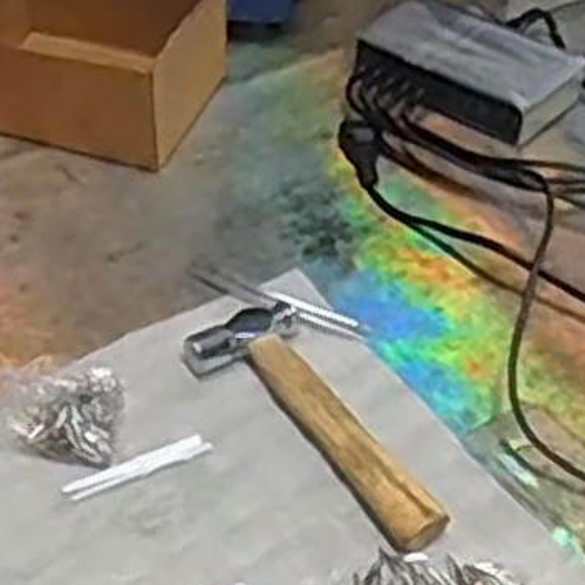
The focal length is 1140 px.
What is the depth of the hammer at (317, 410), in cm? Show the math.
Edges: (200, 329), (440, 536)
True size across the view ≈ 15.1 cm
Size in the image = √((440 - 200)² + (536 - 329)²) = 317 px
Depth = focal length × true size / size in the image = 1140 × 15.1 / 317 = 54.3 cm
